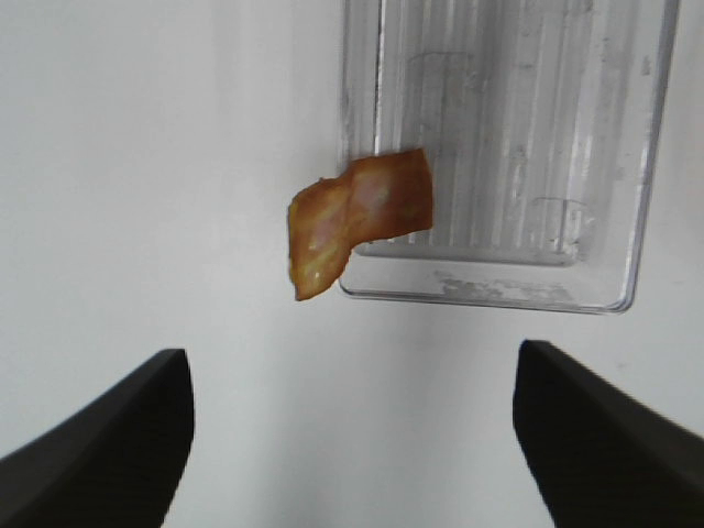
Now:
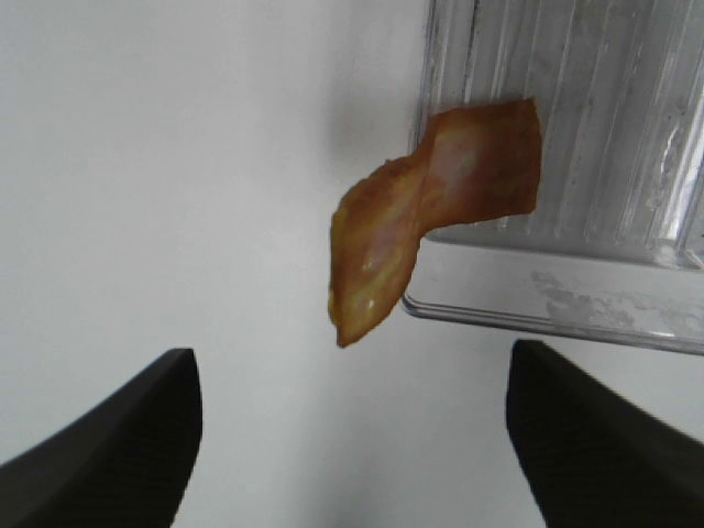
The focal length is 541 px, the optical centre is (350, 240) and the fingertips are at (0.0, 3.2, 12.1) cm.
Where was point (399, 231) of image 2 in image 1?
[332, 228]
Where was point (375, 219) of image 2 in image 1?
[316, 215]
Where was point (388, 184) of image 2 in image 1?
[323, 193]
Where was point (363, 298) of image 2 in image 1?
[311, 269]
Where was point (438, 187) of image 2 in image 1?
[362, 212]
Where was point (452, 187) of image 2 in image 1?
[373, 213]
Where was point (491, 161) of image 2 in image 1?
[398, 193]
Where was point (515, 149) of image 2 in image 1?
[414, 183]
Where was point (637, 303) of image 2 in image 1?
[506, 284]
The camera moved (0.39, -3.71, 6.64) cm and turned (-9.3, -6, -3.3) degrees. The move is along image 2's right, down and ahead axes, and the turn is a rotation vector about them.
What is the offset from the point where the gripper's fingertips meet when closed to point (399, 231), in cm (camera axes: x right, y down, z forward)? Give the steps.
Match in image 1: (332, 228)
Lens distortion: small
Corrected for the turn = (332, 228) rotated by (9.3, 6, 3.3) degrees = (392, 139)
Parallax in y = 139 - 231 = -92 px
Pixels from centre = 139 - 240 = -101 px
Depth = (focal length * move down - pixels from centre * move ahead) / parallax = (541 * (-3.71) - (-101) * 6.64) / (-92) = (-2007.11 - (-670.64)) / (-92) = -1336.47 / (-92) = 14.5 cm
Right of the camera = (x - centre x) * depth / focal length = (399 - 350) * 14.5 / 541 = 1.3 cm
Down from the camera = (y - centre y) * depth / focal length = (231 - 240) * 14.5 / 541 = -0.2 cm
Offset = (right, down, depth) - fingertips = (1.3, -0.2, 14.5) - (0.0, 3.2, 12.1) = (1.3, -3.4, 2.4) cm
Between the fingers? no
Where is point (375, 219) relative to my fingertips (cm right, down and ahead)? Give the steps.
Match in image 1: (316, 215)
Lens distortion: small
Corrected for the turn = (316, 215) rotated by (9.3, 6, 3.3) degrees = (377, 125)
Parallax in y = 125 - 219 = -94 px
Pixels from centre = 125 - 240 = -115 px
Depth = (focal length * move down - pixels from centre * move ahead) / parallax = (541 * (-3.71) - (-115) * 6.64) / (-94) = (-2007.11 - (-763.6)) / (-94) = -1243.51 / (-94) = 13.2 cm
Right of the camera = (x - centre x) * depth / focal length = (375 - 350) * 13.2 / 541 = 0.6 cm
Down from the camera = (y - centre y) * depth / focal length = (219 - 240) * 13.2 / 541 = -0.5 cm
Offset = (right, down, depth) - fingertips = (0.6, -0.5, 13.2) - (0.0, 3.2, 12.1) = (0.6, -3.7, 1.1) cm
Between the fingers? no
